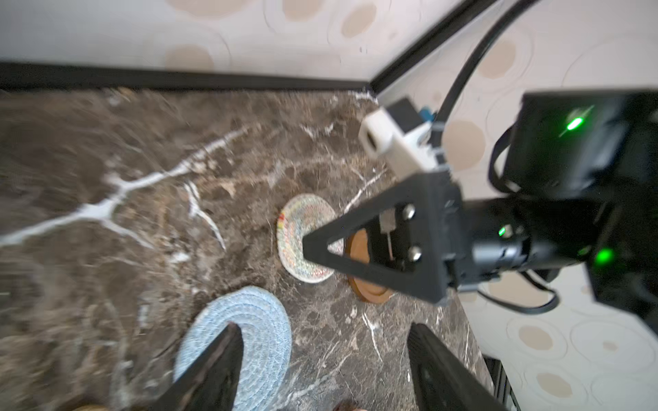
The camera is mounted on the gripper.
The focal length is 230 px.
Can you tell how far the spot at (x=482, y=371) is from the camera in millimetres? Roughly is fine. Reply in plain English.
In this image, the depth of the spot at (x=482, y=371) is roughly 516 mm.
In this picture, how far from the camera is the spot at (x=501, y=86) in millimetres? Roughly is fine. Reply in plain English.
The depth at the spot at (x=501, y=86) is 436 mm.
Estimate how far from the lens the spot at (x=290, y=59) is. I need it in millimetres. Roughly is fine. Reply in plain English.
The camera sees the spot at (x=290, y=59) at a depth of 357 mm.
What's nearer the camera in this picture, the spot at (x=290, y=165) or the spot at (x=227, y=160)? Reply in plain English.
Between the spot at (x=290, y=165) and the spot at (x=227, y=160), the one closer to the camera is the spot at (x=227, y=160).
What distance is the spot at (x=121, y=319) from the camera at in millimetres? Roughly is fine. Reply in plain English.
Seen from the camera, the spot at (x=121, y=319) lies at a depth of 173 mm.
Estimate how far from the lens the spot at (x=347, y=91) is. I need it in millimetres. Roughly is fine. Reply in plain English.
Measured from the camera, the spot at (x=347, y=91) is 455 mm away.
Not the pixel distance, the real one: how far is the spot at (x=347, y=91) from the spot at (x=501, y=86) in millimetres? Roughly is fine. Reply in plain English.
Straight-line distance, the spot at (x=347, y=91) to the spot at (x=501, y=86): 290 mm.
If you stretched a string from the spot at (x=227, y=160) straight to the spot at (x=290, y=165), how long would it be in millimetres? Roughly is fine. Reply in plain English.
The spot at (x=290, y=165) lies at a distance from the spot at (x=227, y=160) of about 83 mm.
